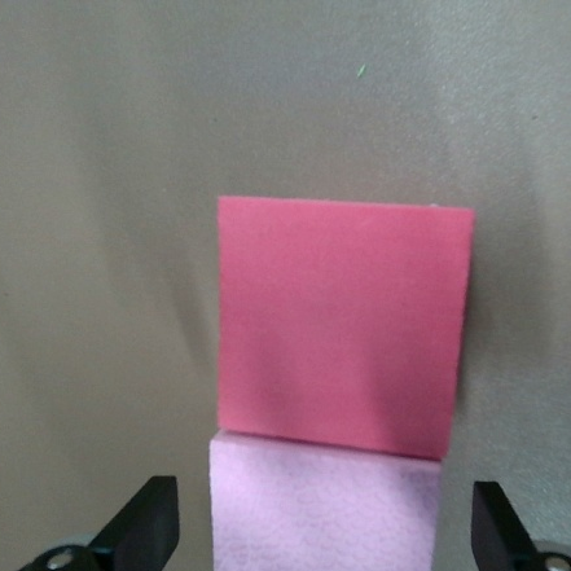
Question: how wide the pink block seen at 343,294 is?
Answer: 5.7 centimetres.

